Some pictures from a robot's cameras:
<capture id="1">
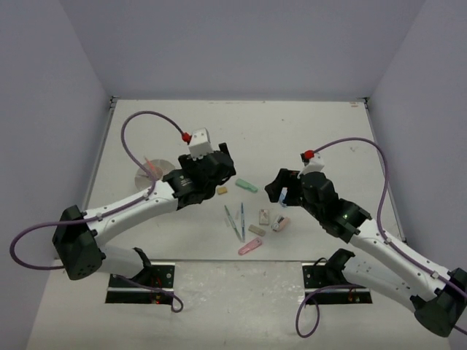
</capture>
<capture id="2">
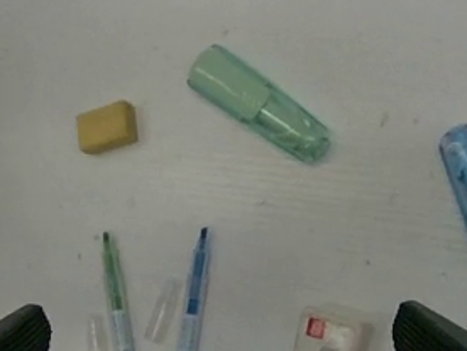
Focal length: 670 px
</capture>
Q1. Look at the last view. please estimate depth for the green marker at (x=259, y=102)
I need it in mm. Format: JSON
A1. {"value_mm": 330}

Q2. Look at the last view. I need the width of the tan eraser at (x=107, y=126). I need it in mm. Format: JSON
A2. {"value_mm": 24}

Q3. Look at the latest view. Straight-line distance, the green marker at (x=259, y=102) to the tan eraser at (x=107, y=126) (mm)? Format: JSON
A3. {"value_mm": 92}

